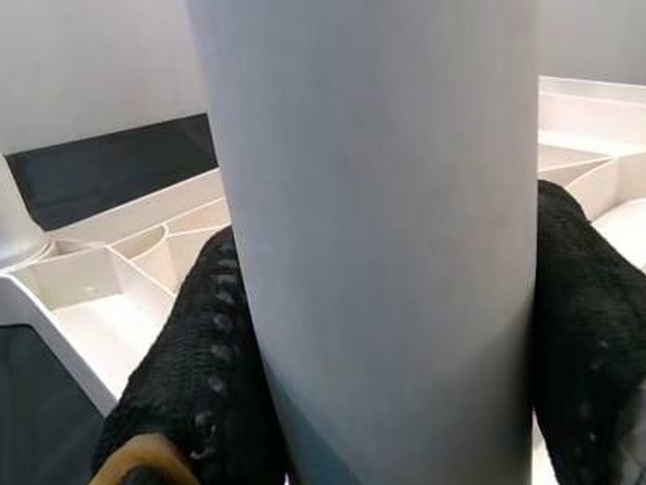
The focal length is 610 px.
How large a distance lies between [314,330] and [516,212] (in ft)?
0.077

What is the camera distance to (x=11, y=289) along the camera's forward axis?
0.305 metres

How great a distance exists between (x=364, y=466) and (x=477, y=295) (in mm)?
24

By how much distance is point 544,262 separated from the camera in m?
0.069

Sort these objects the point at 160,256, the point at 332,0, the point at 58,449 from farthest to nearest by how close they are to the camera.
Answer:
the point at 160,256
the point at 58,449
the point at 332,0

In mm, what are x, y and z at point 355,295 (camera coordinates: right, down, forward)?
(3, 5, 58)

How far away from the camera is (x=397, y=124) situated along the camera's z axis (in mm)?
54

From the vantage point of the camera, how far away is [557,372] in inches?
2.56

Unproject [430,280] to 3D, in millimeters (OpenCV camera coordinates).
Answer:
(10, 4, 58)

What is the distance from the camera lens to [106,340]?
11.54 inches

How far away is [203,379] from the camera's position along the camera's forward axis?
60 millimetres

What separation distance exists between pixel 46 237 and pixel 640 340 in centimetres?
33.8

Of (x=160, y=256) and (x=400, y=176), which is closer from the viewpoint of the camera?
(x=400, y=176)

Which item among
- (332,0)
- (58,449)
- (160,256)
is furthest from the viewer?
(160,256)

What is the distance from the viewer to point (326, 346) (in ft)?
0.202

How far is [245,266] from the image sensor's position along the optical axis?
65 millimetres

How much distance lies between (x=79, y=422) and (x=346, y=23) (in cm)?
24.6

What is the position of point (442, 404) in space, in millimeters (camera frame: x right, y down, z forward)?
(13, 17, 65)

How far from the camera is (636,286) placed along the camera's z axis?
6.4cm

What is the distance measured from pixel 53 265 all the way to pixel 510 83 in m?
0.303

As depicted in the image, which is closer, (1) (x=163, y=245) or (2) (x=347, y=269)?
(2) (x=347, y=269)

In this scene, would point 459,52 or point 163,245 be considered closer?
point 459,52
